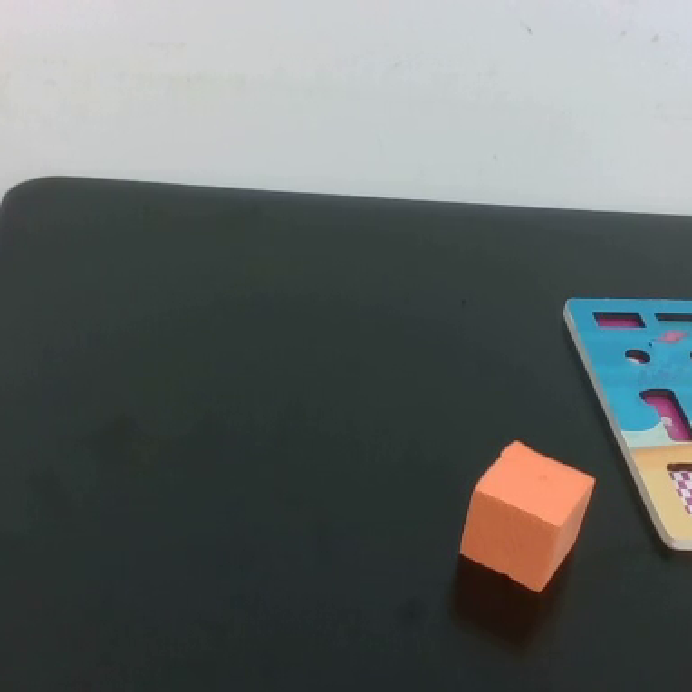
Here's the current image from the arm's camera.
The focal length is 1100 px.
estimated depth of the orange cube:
380mm
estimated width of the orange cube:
41mm
